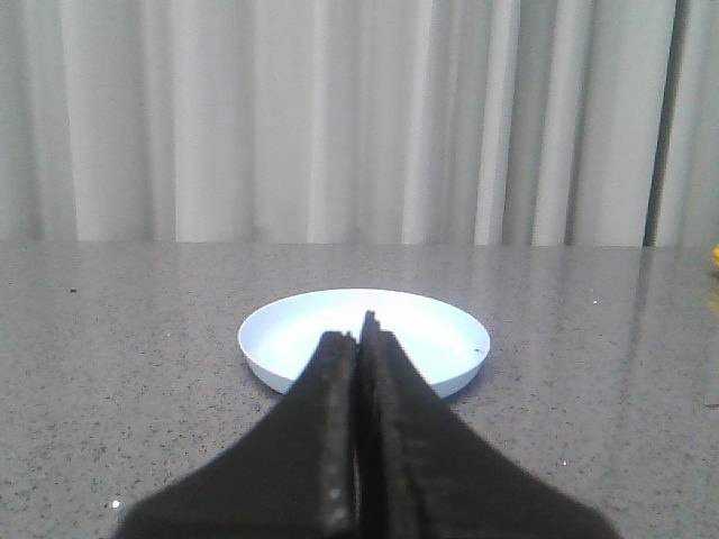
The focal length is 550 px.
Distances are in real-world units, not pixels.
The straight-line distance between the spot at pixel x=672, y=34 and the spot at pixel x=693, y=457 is 64.0 centimetres.
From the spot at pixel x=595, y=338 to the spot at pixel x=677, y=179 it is 44.2 centimetres.
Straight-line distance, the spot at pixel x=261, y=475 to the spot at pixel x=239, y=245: 70.3 centimetres.
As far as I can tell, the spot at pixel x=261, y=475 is 6.6 centimetres from the camera.
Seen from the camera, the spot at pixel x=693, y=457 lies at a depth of 30.0 centimetres.
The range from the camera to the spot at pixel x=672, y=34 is 74.2 centimetres.
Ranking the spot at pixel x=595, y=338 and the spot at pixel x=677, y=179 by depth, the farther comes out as the spot at pixel x=677, y=179.
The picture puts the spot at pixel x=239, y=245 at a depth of 75.2 centimetres.
